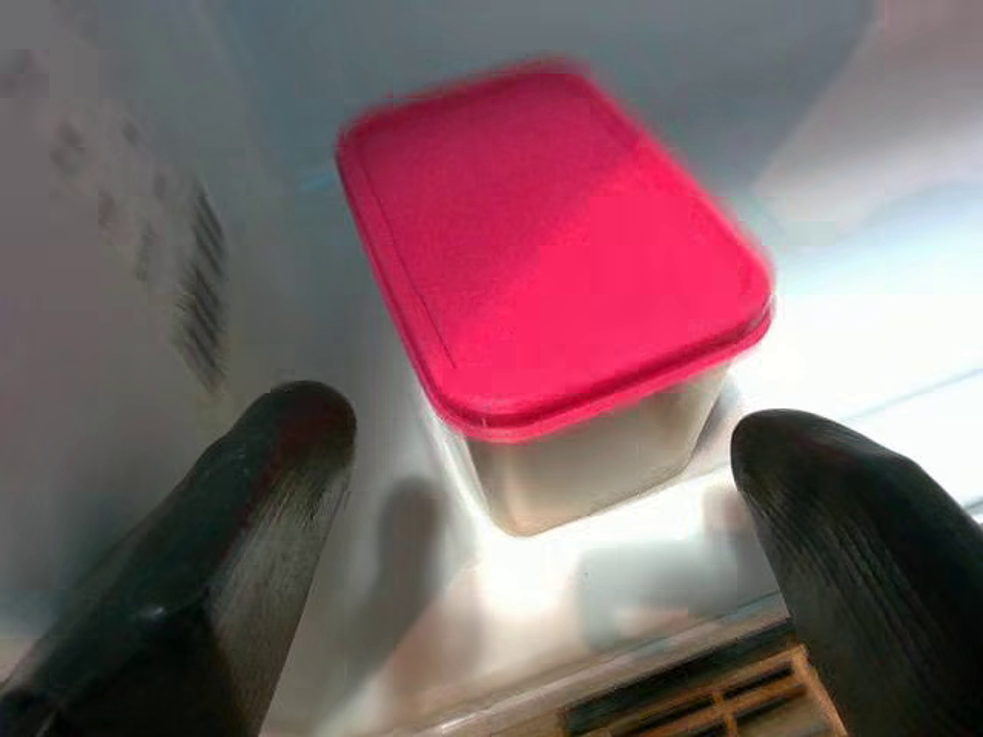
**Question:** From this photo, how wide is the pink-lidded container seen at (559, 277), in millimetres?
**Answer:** 55 mm or so.

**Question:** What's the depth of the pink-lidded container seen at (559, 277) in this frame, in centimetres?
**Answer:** About 9.9 cm.

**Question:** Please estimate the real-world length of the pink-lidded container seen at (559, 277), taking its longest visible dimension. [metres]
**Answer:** I'd put the pink-lidded container seen at (559, 277) at 0.095 m.

